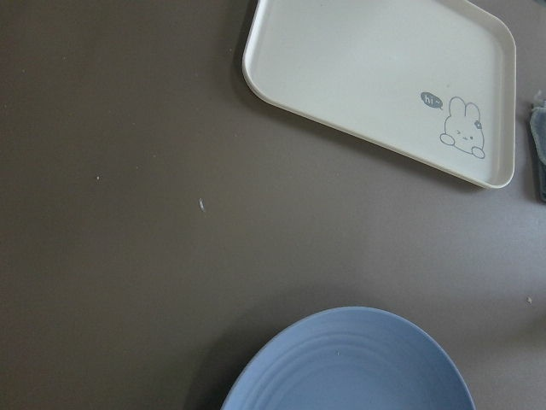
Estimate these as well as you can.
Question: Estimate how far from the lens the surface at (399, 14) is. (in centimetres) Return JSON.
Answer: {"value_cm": 42.8}

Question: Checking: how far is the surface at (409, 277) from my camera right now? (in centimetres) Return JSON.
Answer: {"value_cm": 36.2}

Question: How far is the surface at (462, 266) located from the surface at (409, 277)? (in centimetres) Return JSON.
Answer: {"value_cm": 6.5}

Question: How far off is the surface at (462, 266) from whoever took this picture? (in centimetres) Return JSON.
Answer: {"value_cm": 38.5}

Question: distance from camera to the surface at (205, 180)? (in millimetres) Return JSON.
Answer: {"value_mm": 316}

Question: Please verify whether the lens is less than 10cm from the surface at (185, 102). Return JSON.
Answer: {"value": false}

